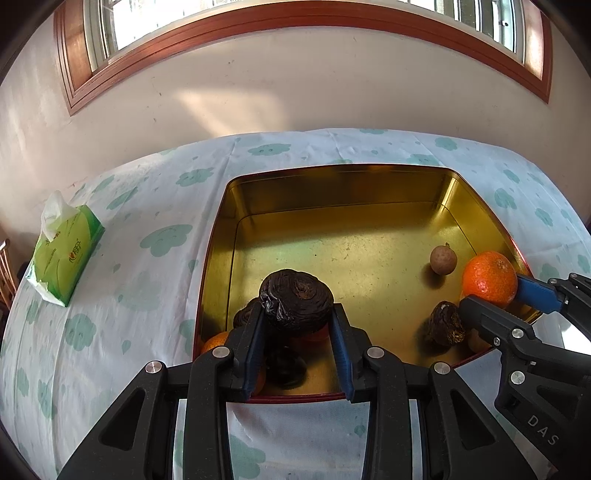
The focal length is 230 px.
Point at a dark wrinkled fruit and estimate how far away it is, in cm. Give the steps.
Location: (296, 302)
Edges: (259, 290), (327, 314)
Span in pixels = √((327 - 259)² + (314 - 290)²) = 72 px
Actual span ≈ 3.5 cm
Distance = focal length · actual span / span in pixels = 230 · 3.5 / 72 = 11.2 cm
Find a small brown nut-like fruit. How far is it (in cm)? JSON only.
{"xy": [444, 259], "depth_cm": 15.8}
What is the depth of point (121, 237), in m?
0.232
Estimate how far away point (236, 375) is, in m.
0.069
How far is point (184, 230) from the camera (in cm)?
22.7
